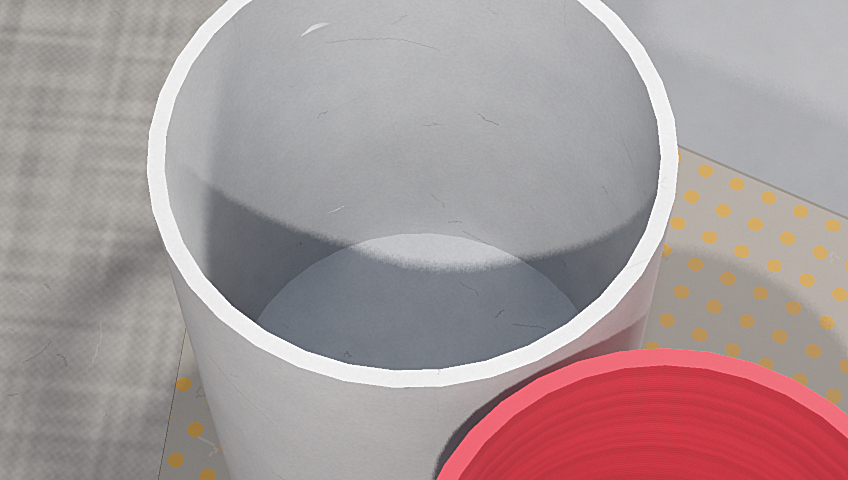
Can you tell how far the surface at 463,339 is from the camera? 40.7 centimeters
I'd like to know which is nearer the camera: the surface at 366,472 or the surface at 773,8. The surface at 366,472
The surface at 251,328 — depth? 28.9 centimeters
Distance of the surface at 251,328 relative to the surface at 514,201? 11.9 centimeters
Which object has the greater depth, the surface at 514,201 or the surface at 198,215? The surface at 514,201
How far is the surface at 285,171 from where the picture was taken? 37.5 centimeters
